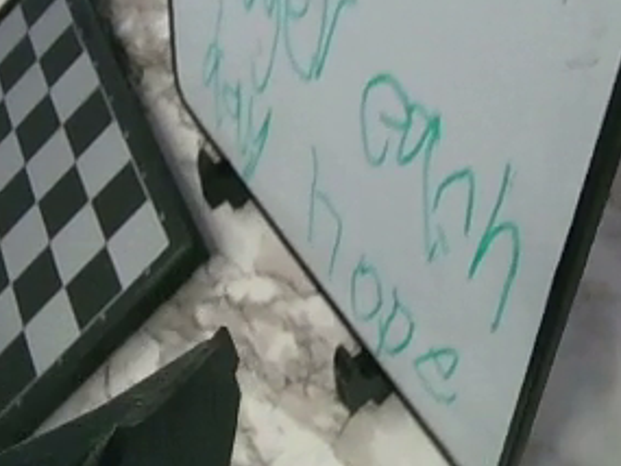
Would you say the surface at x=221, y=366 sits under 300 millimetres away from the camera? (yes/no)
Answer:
Yes.
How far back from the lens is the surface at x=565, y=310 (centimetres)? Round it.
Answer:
About 23 centimetres.
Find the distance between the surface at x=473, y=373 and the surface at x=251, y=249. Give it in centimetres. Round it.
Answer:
About 19 centimetres.
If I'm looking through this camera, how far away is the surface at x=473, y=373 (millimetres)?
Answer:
About 275 millimetres.
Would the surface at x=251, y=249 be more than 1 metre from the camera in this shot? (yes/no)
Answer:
No.
